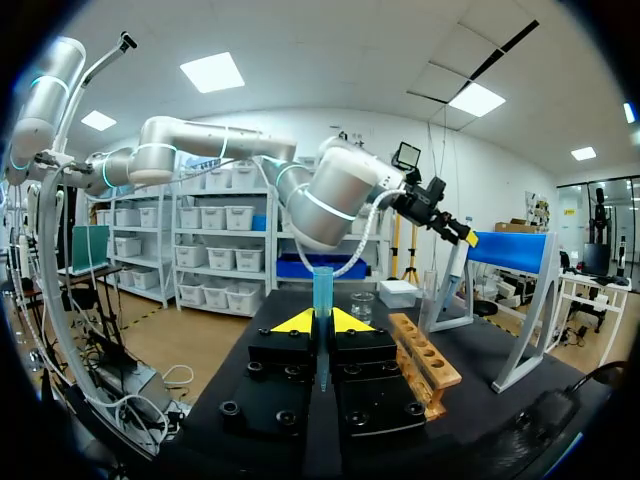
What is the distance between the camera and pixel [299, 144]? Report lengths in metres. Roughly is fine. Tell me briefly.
Estimated at 2.5 metres.
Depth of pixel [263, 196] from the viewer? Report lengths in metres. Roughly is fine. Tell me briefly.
Estimated at 2.3 metres.
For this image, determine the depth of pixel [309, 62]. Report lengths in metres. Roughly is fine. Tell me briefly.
The camera is 1.6 metres from pixel [309, 62].
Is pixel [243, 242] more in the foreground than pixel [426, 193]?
no
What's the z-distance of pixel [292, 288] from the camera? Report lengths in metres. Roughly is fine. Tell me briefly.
Approximately 2.3 metres.
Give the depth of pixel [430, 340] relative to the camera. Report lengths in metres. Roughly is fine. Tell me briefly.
Roughly 0.4 metres from the viewpoint.
